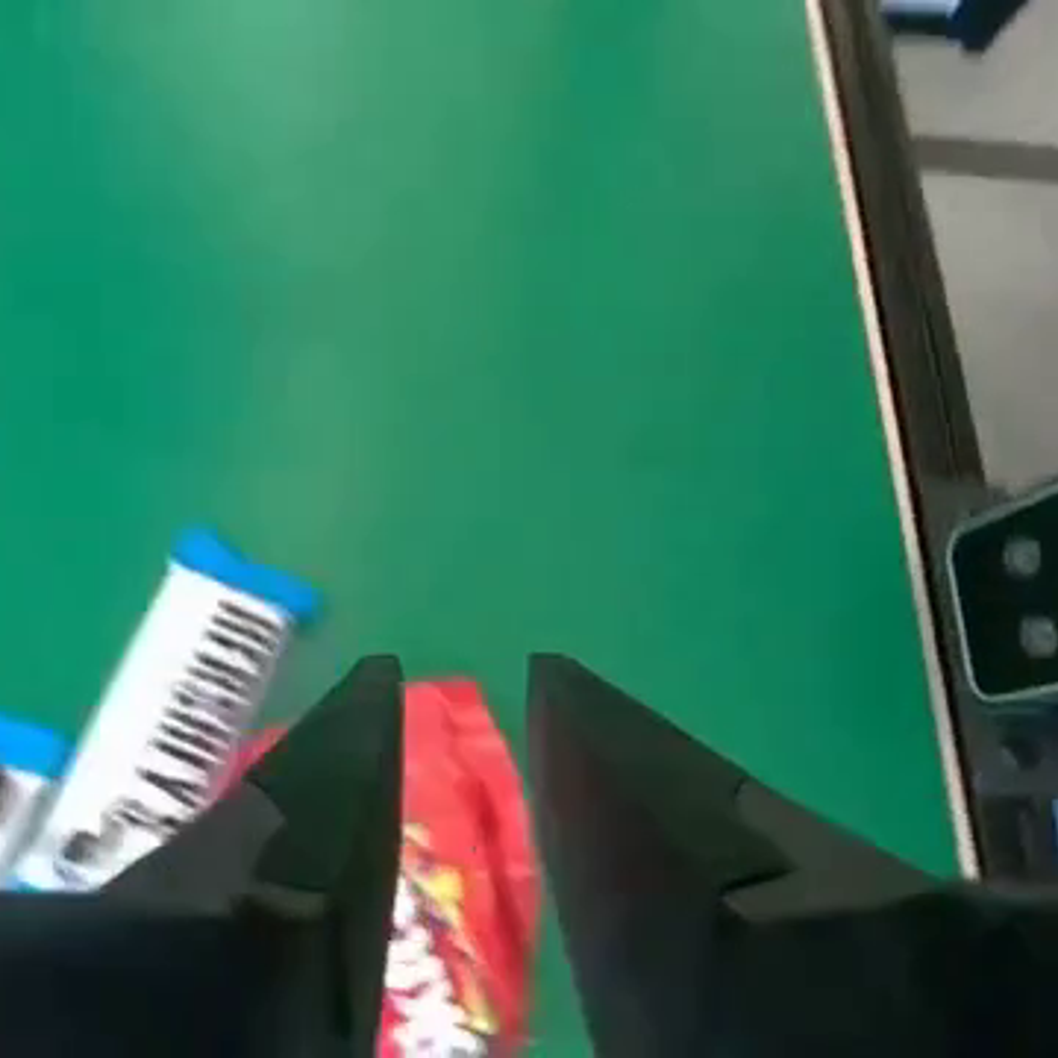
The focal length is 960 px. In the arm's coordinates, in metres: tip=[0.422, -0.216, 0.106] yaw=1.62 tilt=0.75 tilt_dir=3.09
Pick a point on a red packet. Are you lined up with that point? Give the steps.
Red packet: pixel (451, 853)
Spot straight below the gripper: (392, 813)
Error right in the picture ≈ 0.011 m
Error up in the picture ≈ -0.009 m
Picture right, in the arm's axes = (cos(yaw), sin(yaw)) = (cos(1.62), sin(1.62)) = (-0.049, 0.999)
Picture up, in the arm's axes = (-sin(yaw), cos(yaw)) = (-0.999, -0.049)
Move = error right · picture right + error up · picture up = 0.011 · (-0.049, 0.999) + (-0.009) · (-0.999, -0.049) = (0.008, 0.011) m
Target = tip + move = (0.422, -0.216) + (0.008, 0.011) = (0.430, -0.205) m
Distance to move = √(0.008² + 0.011²) = 0.014 m
Lined up (within 0.02 m)? 0.014 < 0.02, so yes
